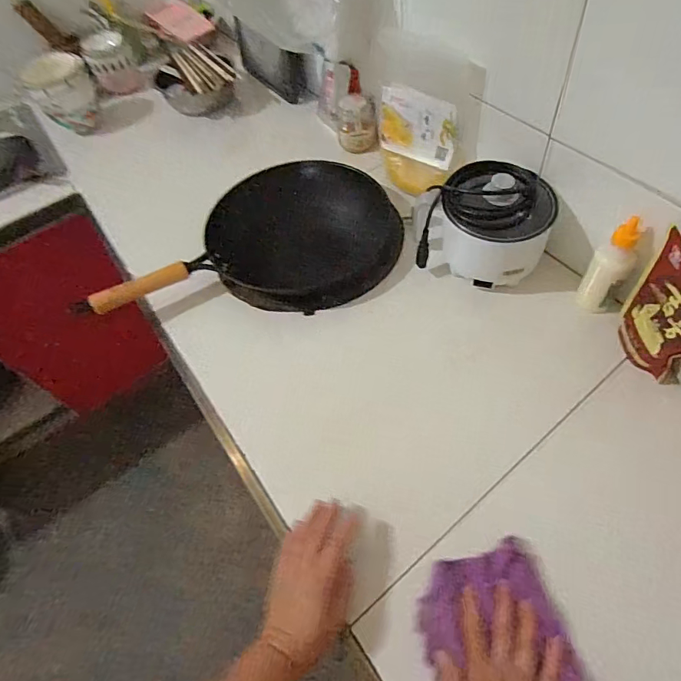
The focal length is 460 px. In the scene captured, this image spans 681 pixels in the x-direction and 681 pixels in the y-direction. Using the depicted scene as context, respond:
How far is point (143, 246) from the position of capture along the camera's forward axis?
1.247 m

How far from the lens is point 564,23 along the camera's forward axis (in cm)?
50.1

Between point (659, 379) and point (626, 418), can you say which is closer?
point (659, 379)

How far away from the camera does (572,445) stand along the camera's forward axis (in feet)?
2.522

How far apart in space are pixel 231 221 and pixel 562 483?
0.735m

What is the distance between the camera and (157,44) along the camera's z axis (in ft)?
4.356

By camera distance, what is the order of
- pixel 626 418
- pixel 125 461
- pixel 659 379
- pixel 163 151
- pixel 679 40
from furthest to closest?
1. pixel 125 461
2. pixel 163 151
3. pixel 626 418
4. pixel 659 379
5. pixel 679 40

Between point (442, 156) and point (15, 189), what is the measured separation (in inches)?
36.18

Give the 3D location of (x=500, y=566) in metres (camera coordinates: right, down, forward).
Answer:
(0.180, 0.244, 0.522)

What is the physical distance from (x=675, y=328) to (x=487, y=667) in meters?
0.439

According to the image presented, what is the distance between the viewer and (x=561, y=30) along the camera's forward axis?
0.508m

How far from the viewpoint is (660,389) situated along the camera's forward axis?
684 mm

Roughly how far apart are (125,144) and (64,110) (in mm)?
143

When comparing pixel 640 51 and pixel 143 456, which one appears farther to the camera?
pixel 143 456

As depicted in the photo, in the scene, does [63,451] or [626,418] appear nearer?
[626,418]

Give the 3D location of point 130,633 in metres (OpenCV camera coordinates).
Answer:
(-0.514, 0.716, 1.294)

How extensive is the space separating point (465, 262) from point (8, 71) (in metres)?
1.465

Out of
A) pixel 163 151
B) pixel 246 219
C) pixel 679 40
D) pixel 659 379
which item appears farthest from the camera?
pixel 163 151

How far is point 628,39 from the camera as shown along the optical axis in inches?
19.38

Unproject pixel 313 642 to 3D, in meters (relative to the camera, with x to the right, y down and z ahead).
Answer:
(-0.022, 0.291, 0.492)

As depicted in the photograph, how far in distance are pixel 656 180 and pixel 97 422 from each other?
1.518 m

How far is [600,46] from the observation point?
516mm

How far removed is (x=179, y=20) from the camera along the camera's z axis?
1.288 metres
